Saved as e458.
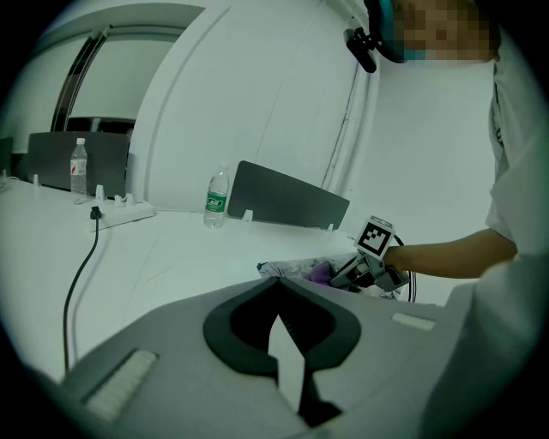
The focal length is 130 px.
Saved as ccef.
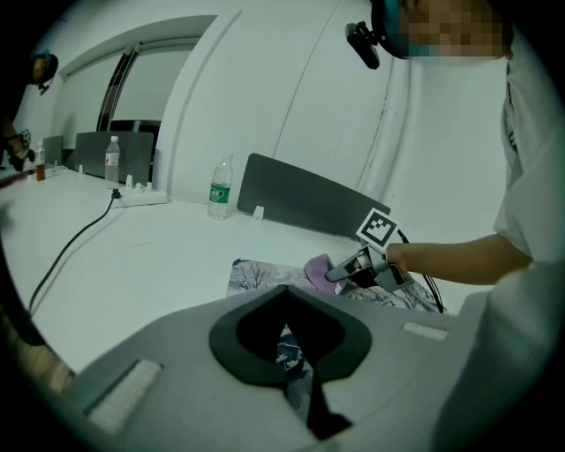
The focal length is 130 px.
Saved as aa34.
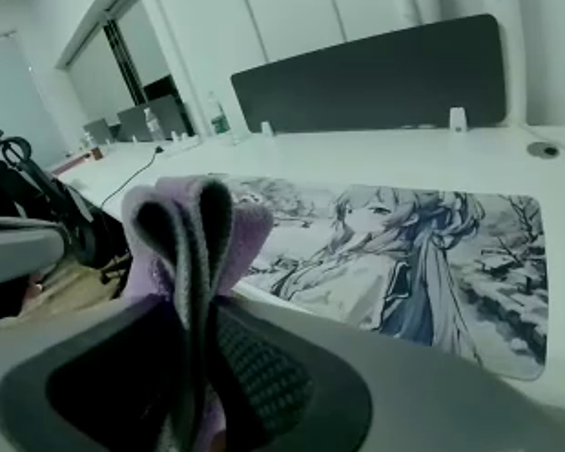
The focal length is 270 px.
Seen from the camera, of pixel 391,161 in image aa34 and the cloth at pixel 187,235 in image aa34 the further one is pixel 391,161 in image aa34.
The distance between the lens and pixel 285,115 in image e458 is 22.8 inches.
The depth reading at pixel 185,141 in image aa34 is 45.6 inches.
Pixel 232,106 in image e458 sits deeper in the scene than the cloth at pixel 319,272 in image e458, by 5.9 inches.
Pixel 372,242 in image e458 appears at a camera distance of 8.6 inches.
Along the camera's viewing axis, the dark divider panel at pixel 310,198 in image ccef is 22.2 inches out.
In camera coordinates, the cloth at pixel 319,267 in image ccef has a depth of 12.0 inches.
